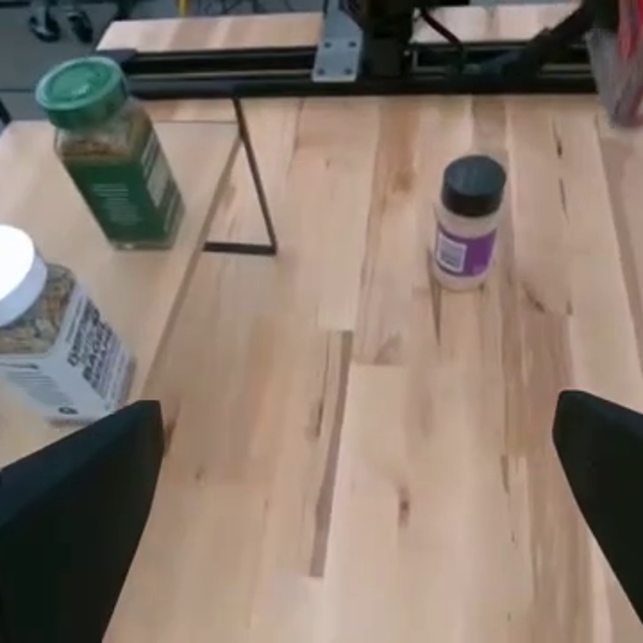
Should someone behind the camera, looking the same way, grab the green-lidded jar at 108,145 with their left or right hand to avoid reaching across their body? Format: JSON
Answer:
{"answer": "left"}
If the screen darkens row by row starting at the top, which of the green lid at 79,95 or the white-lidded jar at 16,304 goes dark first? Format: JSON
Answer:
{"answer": "the green lid"}
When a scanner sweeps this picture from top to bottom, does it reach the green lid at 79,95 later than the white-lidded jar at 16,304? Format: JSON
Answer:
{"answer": "no"}
